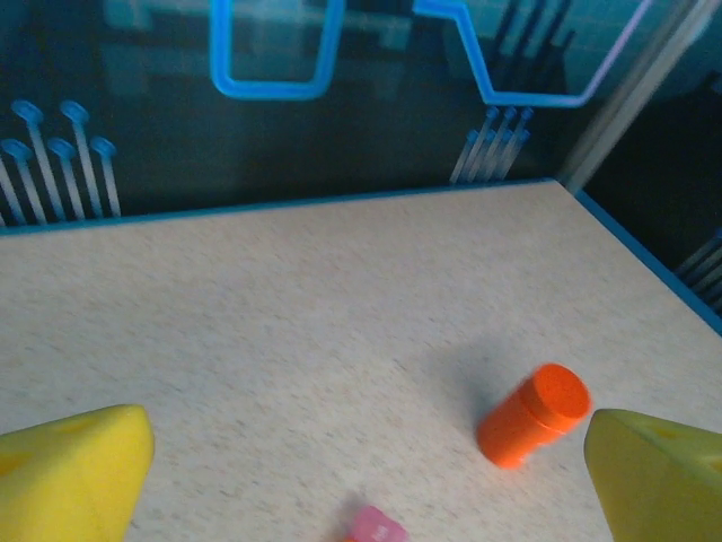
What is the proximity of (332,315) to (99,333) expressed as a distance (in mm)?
227

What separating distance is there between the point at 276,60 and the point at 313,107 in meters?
0.075

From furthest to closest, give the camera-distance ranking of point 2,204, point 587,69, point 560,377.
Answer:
point 587,69
point 2,204
point 560,377

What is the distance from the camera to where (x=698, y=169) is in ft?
2.197

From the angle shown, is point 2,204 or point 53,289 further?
point 2,204

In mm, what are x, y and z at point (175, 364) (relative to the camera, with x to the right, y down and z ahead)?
(-171, 87, 404)

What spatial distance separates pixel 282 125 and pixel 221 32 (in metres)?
0.126

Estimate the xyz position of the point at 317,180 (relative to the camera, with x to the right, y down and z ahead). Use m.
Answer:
(-0.060, -0.126, 0.613)

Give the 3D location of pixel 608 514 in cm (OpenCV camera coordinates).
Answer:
(4.7, 4.7, 8.3)

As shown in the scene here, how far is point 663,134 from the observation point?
0.704 metres

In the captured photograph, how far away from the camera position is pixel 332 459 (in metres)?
0.381

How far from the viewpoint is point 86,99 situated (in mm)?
415

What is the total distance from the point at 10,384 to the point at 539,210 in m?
0.731

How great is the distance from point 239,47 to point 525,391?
1.386ft

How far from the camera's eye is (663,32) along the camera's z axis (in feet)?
2.166

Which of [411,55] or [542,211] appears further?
[542,211]

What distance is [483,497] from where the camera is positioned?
38.9 centimetres

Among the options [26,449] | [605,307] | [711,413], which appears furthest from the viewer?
[605,307]

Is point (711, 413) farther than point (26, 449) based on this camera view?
Yes

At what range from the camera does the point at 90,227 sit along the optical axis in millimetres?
490

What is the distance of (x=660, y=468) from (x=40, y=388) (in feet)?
1.419

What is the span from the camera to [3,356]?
1.216 feet

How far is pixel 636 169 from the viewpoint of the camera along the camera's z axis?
75.2cm
